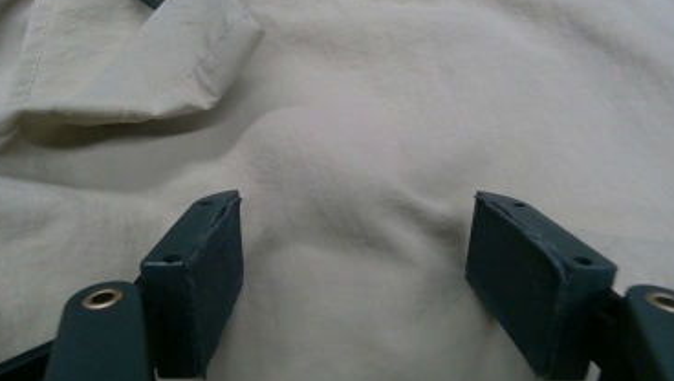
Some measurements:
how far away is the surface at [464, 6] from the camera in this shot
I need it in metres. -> Approximately 0.188 m.
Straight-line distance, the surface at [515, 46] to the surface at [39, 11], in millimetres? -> Approximately 215 mm.
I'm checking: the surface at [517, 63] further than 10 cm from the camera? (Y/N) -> Y.
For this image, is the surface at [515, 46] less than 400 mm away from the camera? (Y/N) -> Y.
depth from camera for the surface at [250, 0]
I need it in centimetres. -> Approximately 18.6 cm.
